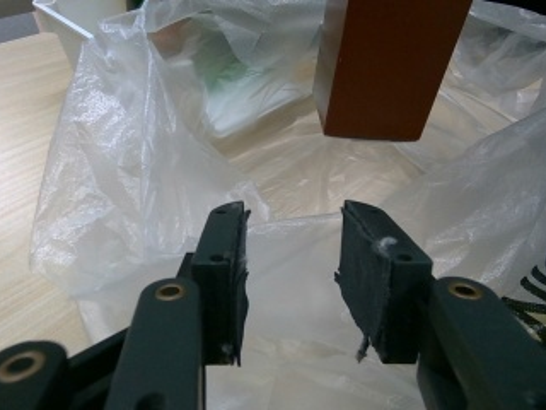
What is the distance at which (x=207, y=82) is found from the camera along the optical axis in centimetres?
26.2

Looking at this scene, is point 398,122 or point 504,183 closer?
point 398,122

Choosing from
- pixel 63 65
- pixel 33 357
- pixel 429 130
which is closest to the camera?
pixel 33 357

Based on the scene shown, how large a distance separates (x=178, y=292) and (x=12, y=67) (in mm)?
467

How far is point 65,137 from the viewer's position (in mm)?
155

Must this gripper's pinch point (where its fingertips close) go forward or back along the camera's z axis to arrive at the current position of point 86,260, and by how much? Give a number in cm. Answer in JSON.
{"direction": "forward", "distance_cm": 3.0}

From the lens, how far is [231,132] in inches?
11.68

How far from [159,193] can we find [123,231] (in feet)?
0.07

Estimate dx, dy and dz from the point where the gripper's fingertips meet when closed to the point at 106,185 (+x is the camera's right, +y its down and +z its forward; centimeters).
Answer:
(-7.8, -1.6, 4.2)

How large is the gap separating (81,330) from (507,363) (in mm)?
211

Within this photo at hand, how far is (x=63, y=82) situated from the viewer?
39.0cm

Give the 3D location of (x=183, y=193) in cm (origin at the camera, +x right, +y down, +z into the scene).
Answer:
(-4.0, -0.5, 16.3)

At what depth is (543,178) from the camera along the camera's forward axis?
165mm

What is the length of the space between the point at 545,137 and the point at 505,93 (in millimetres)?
106

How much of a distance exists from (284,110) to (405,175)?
119 millimetres

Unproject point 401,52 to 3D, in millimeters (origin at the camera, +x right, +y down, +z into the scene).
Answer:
(42, -50, 121)

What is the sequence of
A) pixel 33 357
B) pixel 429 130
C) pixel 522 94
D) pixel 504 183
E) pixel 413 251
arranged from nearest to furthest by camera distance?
pixel 33 357 → pixel 413 251 → pixel 504 183 → pixel 522 94 → pixel 429 130

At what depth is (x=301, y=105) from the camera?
0.34m

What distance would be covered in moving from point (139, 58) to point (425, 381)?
168 millimetres

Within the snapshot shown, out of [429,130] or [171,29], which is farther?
[429,130]

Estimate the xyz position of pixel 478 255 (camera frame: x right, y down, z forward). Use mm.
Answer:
(91, 22, 165)

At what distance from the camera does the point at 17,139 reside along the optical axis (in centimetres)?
31.7

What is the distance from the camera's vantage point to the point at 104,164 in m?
0.16

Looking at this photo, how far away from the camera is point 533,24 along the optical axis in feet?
0.66

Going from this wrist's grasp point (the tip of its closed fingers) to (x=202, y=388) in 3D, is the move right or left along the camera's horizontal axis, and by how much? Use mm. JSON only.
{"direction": "left", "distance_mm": 17}

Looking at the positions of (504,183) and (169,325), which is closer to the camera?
(169,325)

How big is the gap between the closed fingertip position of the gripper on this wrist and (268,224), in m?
0.06
